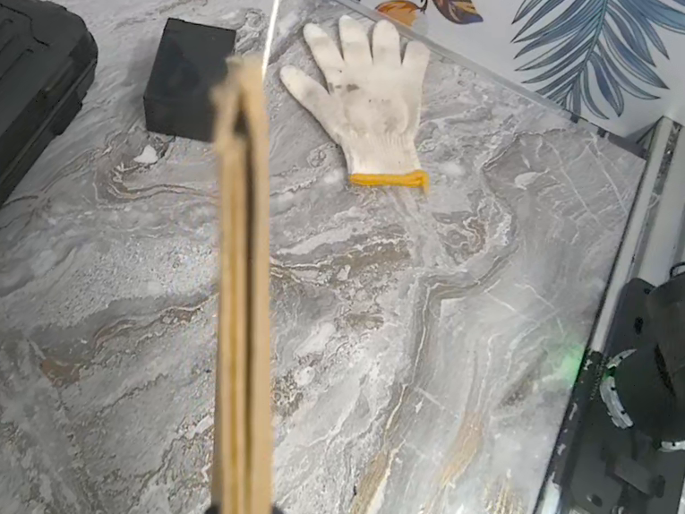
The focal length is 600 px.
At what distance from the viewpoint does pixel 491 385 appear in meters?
0.50

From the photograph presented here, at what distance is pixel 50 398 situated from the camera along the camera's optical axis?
41.2 cm

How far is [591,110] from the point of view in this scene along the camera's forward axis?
2.353 feet

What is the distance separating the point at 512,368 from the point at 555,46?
1.158ft

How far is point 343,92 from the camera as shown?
60.3 cm

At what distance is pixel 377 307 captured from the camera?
507mm

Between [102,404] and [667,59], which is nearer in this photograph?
[102,404]

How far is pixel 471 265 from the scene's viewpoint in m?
0.55

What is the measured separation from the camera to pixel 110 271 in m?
0.47

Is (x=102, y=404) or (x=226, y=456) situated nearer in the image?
(x=226, y=456)

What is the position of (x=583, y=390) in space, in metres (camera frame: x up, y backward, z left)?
(-0.094, -0.512, -0.180)

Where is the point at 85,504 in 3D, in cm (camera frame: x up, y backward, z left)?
(-15.2, -38.9, 17.2)

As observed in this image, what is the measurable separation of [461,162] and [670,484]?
287mm

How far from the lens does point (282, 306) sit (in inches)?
19.15

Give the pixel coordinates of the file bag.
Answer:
(241, 296)

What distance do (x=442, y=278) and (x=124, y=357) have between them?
10.64 inches

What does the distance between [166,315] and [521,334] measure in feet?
0.95

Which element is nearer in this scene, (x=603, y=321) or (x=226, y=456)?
(x=226, y=456)
